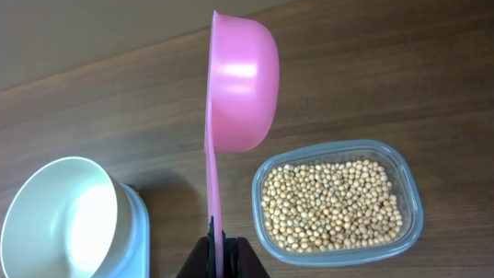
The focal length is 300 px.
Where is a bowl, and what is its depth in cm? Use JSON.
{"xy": [344, 151], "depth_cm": 32.2}
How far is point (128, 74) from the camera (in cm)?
55.4
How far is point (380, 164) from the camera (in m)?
0.323
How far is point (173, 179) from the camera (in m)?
0.446
